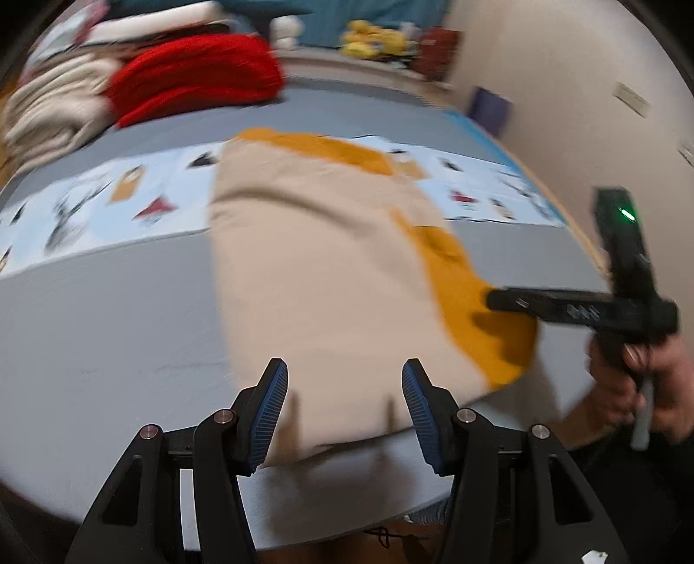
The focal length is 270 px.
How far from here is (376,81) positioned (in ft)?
3.366

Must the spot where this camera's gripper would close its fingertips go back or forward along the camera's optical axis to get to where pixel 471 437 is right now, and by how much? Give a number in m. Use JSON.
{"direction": "back", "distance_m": 0.068}

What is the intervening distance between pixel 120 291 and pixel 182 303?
108mm

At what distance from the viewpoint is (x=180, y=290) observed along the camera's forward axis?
0.260 m

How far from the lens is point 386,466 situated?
216mm

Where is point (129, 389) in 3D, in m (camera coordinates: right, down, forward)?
(-0.224, 0.099, 0.194)

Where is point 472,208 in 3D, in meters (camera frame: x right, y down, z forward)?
(0.278, -0.187, 0.516)

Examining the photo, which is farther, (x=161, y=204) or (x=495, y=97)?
(x=495, y=97)

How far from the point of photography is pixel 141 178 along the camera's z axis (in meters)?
0.376

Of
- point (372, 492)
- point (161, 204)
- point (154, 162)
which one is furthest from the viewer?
point (154, 162)

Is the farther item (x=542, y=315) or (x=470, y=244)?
(x=470, y=244)

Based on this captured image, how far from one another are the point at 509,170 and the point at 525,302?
0.844 metres

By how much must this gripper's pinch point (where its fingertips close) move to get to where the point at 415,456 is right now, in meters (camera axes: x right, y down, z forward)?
(0.070, 0.128, 0.096)

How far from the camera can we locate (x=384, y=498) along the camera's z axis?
194 millimetres

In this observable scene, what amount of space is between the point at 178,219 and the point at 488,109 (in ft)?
4.700

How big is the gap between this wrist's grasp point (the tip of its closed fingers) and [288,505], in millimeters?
163

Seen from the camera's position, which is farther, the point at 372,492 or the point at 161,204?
the point at 161,204

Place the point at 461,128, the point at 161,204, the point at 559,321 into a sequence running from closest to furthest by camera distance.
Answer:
the point at 559,321 < the point at 161,204 < the point at 461,128

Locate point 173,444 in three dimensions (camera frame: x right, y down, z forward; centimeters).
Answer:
(-5.5, 4.8, 6.1)

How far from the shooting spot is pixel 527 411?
27.5cm

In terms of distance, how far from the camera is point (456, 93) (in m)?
1.088

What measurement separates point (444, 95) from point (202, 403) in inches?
66.27

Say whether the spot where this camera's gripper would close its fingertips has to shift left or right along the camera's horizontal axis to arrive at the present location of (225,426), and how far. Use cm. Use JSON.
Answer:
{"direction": "left", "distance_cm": 3.7}

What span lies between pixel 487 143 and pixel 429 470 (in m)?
1.105

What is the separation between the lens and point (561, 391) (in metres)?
0.302

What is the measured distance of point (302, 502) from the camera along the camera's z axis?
0.178 metres

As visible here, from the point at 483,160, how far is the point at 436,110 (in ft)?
1.626
